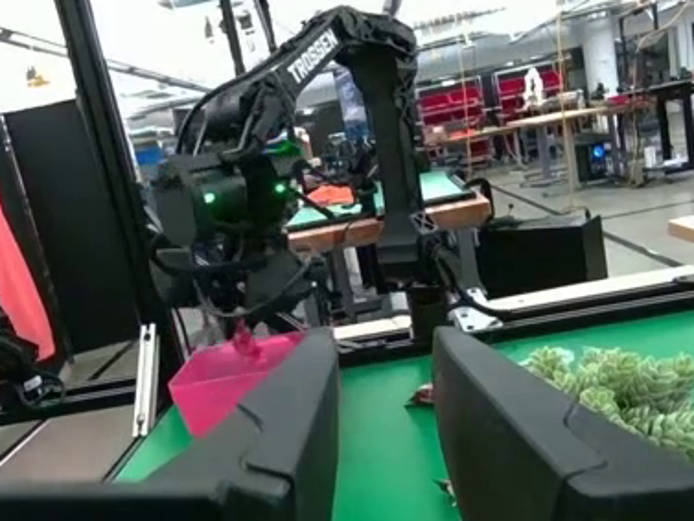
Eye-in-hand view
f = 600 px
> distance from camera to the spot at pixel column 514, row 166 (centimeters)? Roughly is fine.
523 centimeters.
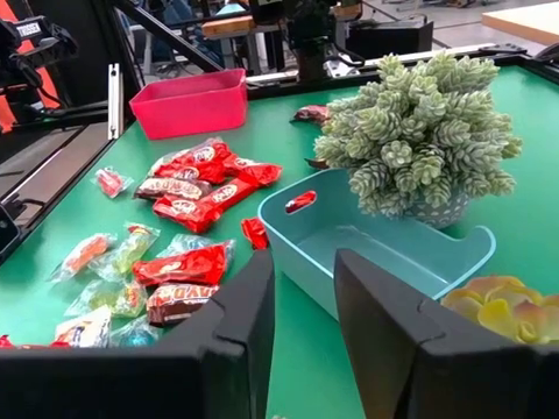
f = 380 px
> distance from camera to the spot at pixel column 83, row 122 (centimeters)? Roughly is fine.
79 centimeters.
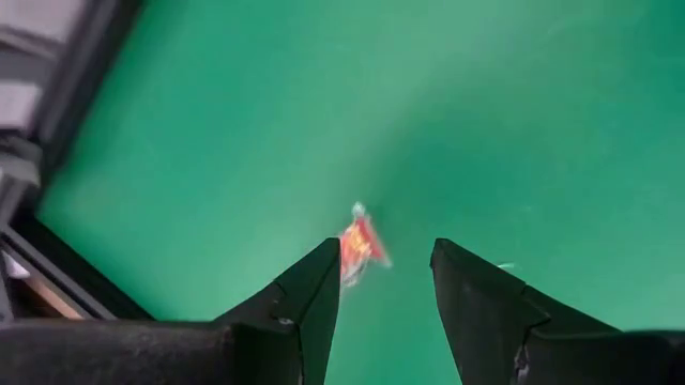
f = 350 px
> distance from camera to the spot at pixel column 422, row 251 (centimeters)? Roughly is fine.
20 centimeters.
